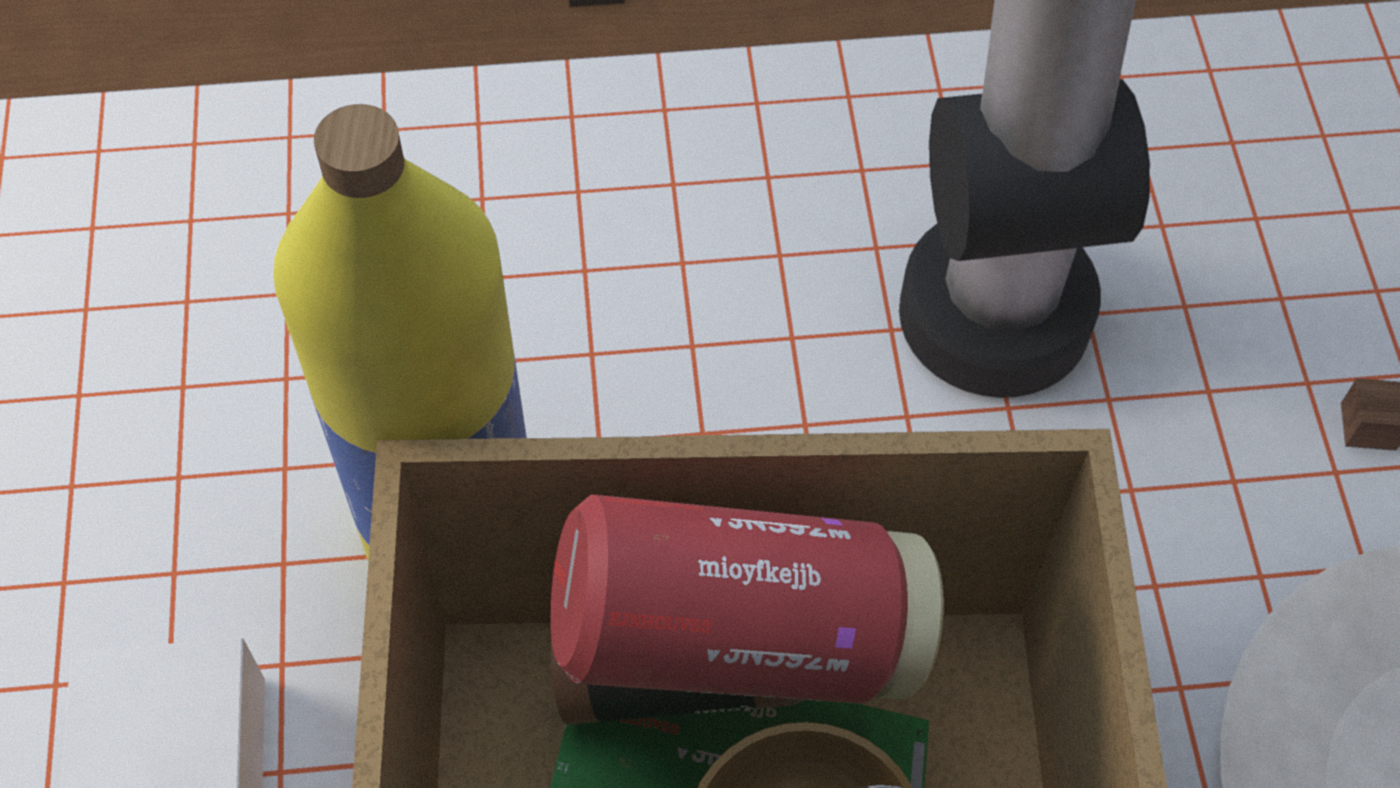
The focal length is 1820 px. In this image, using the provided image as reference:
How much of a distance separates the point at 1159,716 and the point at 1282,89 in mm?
402

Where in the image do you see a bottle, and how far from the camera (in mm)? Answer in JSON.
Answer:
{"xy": [394, 304], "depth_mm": 675}

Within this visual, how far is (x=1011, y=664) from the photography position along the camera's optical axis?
2.862 feet

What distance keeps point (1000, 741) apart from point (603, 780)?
0.632 ft

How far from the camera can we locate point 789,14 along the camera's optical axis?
81.17 inches

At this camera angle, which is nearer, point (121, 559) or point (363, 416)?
point (363, 416)

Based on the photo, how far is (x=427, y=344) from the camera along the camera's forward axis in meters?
0.69

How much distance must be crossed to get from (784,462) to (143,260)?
1.404ft

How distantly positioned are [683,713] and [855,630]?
123 millimetres

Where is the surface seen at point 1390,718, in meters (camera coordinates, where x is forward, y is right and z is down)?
(0.860, 0.327, 0.154)

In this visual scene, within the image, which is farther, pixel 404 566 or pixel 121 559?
pixel 121 559

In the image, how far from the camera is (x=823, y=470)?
75.1cm

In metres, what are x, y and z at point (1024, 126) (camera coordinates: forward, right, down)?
(0.808, 0.144, -0.119)

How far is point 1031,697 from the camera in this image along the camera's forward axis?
0.86 metres

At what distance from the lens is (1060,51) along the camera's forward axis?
771mm

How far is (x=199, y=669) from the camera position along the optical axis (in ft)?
2.67

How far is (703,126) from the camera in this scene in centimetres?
103.9

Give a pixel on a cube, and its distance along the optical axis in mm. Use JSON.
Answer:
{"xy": [1372, 414], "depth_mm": 918}

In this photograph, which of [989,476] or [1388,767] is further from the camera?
[1388,767]
